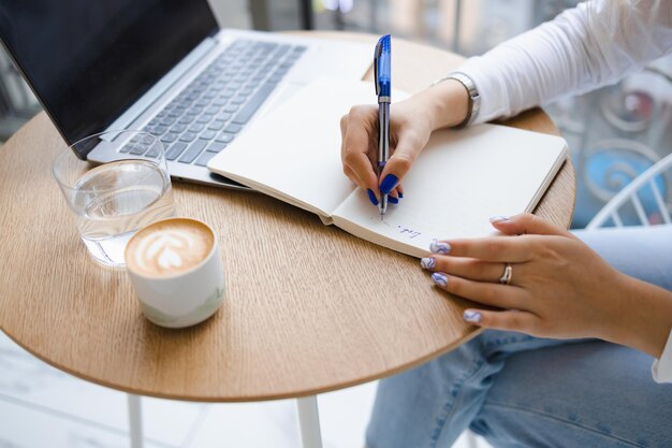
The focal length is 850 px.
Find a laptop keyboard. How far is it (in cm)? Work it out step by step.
Pixel: (219, 100)
Endpoints: (150, 156), (286, 44)
Size in pixels = √((286 - 150)² + (156 - 44)²) = 176 px
True size ≈ 15.7 cm
Distance from the camera = focal length · true size / size in pixels = 850 · 15.7 / 176 = 75.8 cm
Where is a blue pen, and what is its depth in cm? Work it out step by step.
Pixel: (382, 107)
Endpoints: (380, 219), (382, 37)
Size in pixels = √((382 - 380)² + (219 - 37)²) = 182 px
True size ≈ 13.2 cm
Distance from the camera = focal length · true size / size in pixels = 850 · 13.2 / 182 = 61.6 cm
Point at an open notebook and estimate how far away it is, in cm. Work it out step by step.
Pixel: (431, 185)
Endpoints: (212, 159), (543, 188)
Size in pixels = √((543 - 212)² + (188 - 159)²) = 332 px
True size ≈ 25.5 cm
Distance from the camera = focal length · true size / size in pixels = 850 · 25.5 / 332 = 65.3 cm
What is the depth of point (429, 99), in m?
0.682
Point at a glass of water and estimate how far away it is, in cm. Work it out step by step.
Pixel: (115, 189)
Endpoints: (100, 262), (128, 131)
Size in pixels = √((128 - 100)² + (262 - 131)²) = 134 px
True size ≈ 9.9 cm
Distance from the camera = focal length · true size / size in pixels = 850 · 9.9 / 134 = 62.8 cm
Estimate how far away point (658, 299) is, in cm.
59.5
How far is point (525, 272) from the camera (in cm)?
58.1
